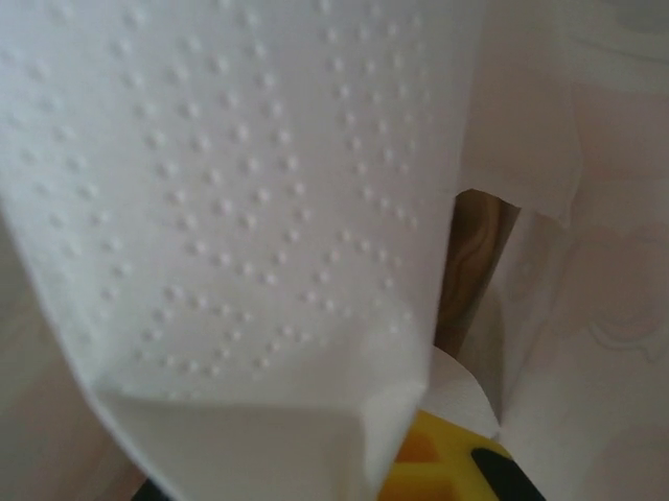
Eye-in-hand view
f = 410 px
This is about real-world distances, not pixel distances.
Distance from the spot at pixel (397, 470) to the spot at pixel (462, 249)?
Somewhere around 17.6 cm.
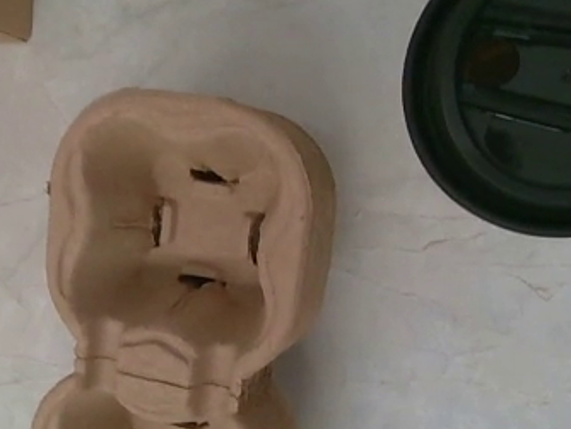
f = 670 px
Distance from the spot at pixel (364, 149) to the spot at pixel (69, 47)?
Somewhere around 16.6 cm.
